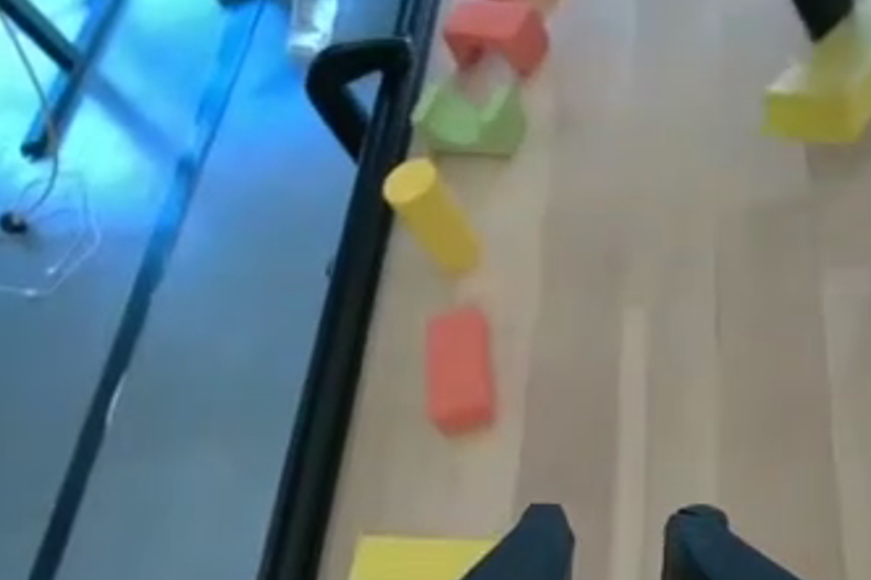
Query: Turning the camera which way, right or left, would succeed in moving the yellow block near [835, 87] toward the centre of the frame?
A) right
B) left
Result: A
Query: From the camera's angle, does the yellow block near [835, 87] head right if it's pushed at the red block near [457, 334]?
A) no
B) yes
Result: A
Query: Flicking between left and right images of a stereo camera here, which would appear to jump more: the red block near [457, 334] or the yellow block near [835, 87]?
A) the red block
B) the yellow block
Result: B
